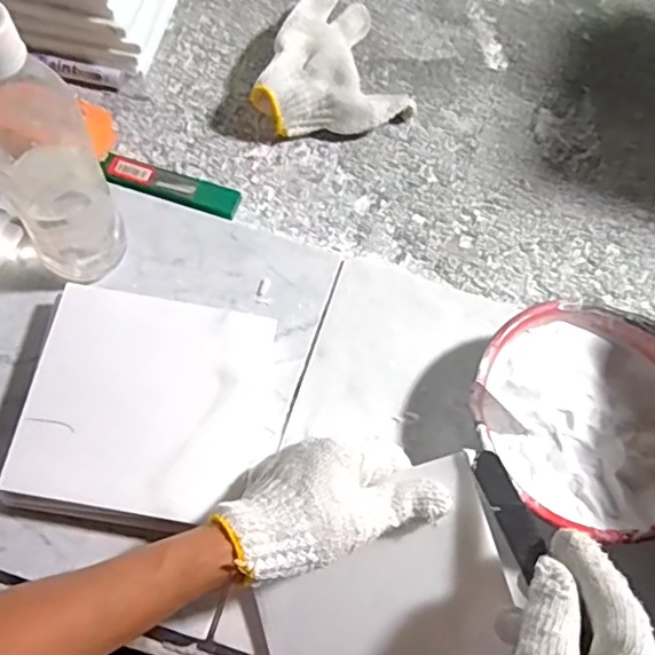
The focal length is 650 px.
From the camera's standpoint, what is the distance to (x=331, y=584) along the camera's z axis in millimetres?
390

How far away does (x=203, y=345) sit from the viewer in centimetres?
45.1

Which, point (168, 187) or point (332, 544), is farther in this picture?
point (168, 187)

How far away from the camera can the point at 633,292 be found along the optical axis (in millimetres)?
549

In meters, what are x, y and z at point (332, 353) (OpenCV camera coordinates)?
(0.003, 0.020, 0.490)

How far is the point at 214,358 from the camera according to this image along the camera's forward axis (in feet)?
1.47

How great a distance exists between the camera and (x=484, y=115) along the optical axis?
0.62 metres

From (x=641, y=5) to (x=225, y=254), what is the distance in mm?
502

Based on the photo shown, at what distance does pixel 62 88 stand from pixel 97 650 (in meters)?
0.30

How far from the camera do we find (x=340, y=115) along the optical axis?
1.860 ft

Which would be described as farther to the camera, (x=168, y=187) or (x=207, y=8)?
(x=207, y=8)

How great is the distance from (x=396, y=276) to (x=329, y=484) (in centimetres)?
21.5

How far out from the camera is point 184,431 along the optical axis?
422mm

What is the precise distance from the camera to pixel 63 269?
1.665 feet

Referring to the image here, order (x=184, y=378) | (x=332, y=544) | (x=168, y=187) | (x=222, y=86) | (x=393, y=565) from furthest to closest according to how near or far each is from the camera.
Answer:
(x=222, y=86) → (x=168, y=187) → (x=184, y=378) → (x=393, y=565) → (x=332, y=544)

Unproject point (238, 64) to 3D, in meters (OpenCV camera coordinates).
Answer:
(-0.082, -0.237, 0.623)

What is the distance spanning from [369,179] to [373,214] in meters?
0.04

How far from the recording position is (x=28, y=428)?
415mm

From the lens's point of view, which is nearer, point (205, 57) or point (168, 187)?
point (168, 187)

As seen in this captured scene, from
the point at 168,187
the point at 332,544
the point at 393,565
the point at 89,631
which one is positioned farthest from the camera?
the point at 168,187

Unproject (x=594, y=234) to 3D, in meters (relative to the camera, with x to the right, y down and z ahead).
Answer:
(0.228, -0.078, 0.573)

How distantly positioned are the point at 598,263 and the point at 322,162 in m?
0.25

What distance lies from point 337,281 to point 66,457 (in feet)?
0.78
